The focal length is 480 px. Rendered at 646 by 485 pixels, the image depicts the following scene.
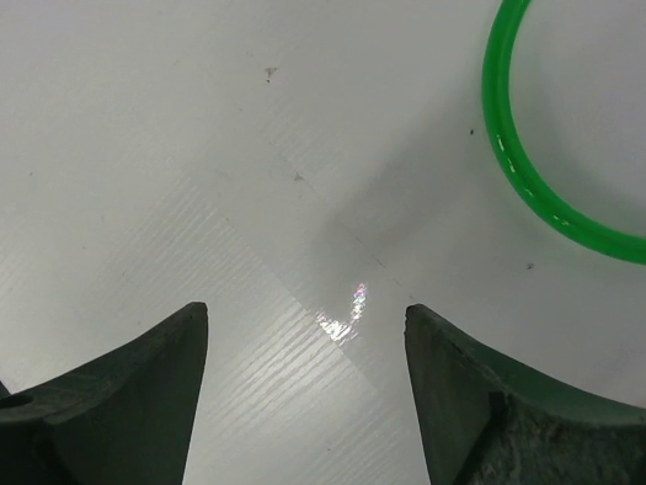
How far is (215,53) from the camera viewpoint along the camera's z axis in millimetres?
272

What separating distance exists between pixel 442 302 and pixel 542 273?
0.167 ft

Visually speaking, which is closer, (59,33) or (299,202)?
(299,202)

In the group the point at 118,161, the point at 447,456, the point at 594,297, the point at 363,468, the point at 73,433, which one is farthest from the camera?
the point at 118,161

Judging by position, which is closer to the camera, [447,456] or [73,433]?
[73,433]

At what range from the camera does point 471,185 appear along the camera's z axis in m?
0.249

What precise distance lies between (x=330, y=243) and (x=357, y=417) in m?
0.098

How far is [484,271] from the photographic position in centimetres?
24.9

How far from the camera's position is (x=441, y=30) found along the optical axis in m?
0.250

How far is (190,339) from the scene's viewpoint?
0.410 ft

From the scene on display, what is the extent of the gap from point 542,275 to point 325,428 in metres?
0.142

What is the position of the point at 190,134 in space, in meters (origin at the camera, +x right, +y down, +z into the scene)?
(-0.077, -0.062, 0.277)

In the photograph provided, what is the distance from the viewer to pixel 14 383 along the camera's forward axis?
30.5 cm

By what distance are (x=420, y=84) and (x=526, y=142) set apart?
0.061 m

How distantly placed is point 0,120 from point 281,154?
0.188m

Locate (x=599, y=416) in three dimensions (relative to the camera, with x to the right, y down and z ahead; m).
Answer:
(0.036, 0.023, 0.063)

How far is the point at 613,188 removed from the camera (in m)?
0.237

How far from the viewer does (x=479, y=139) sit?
0.813ft

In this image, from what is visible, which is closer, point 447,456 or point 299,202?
point 447,456

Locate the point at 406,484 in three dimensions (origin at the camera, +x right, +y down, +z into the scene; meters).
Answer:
(0.046, 0.132, 0.260)

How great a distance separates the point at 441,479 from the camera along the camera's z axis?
109 mm

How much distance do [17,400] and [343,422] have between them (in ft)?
0.706

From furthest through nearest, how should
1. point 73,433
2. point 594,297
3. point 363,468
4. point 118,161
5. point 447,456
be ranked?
point 118,161 → point 363,468 → point 594,297 → point 447,456 → point 73,433
